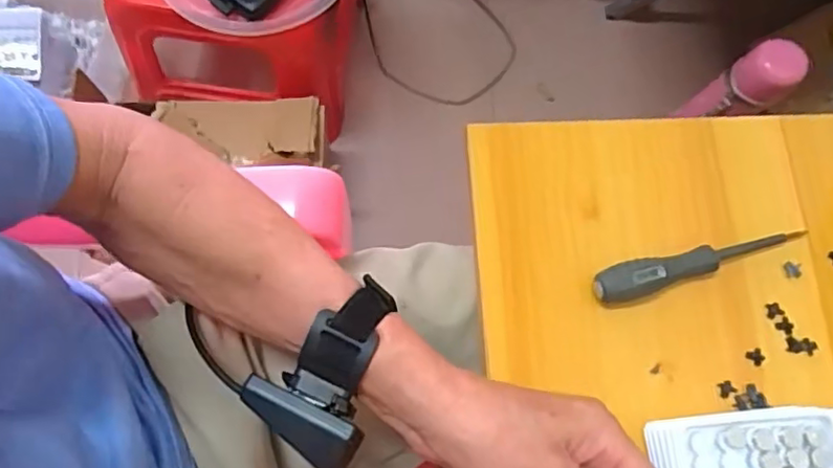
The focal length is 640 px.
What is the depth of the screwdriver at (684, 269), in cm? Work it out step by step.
Edge pixels: (592, 288), (803, 236)
Physical size parallel to the image plane ≈ 13.5 cm
Size in the image = √((803 − 592)² + (288 − 236)²) = 217 px
Depth = focal length × physical size ÷ size in the image = 640 × 13.5 ÷ 217 = 39.8 cm
